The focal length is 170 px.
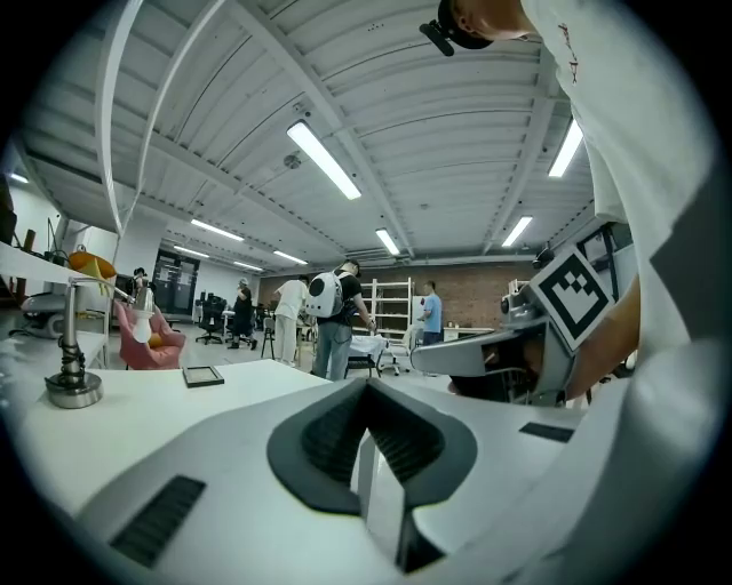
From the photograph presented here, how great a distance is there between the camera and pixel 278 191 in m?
2.397

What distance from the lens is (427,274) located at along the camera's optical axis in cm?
471.0

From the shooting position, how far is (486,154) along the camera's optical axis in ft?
4.745

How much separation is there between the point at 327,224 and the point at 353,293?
2544mm

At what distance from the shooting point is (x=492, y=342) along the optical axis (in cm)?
11.4

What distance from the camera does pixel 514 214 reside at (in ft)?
7.930

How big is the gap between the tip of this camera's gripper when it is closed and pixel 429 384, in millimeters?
2665

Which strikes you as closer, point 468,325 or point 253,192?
point 253,192

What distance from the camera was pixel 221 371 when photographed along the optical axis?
44.8 centimetres

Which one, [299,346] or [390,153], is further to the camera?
[299,346]

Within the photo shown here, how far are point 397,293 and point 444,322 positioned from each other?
1.527 m

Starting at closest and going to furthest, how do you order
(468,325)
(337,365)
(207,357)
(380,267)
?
(337,365)
(207,357)
(468,325)
(380,267)

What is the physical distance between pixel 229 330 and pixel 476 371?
538.6 centimetres

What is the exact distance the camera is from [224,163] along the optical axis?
1.652 m

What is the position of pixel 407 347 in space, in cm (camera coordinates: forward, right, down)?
(275.7, 74.7, 97.6)

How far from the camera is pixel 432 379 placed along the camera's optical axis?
2.394 m

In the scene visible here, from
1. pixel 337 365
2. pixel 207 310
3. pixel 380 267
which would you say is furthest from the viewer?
pixel 380 267

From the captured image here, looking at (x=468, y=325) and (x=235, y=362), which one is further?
(x=468, y=325)

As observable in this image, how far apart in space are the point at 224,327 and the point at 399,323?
459.7cm

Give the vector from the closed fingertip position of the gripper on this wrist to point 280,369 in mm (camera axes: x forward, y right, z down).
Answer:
(477, -323, 252)

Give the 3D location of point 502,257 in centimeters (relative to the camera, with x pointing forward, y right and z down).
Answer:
(370.6, 360.4, -83.8)

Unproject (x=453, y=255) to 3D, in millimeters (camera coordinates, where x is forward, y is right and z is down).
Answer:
(4405, 2500, -962)

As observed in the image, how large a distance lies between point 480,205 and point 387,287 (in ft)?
10.402

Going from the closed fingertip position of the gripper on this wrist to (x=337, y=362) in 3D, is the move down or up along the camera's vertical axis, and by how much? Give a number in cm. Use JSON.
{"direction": "down", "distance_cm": 63.8}

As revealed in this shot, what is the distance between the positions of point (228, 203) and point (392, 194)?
300.2 centimetres

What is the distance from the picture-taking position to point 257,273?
5.423m

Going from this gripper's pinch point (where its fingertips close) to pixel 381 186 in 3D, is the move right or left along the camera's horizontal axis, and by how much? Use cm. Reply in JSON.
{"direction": "right", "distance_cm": 23.5}
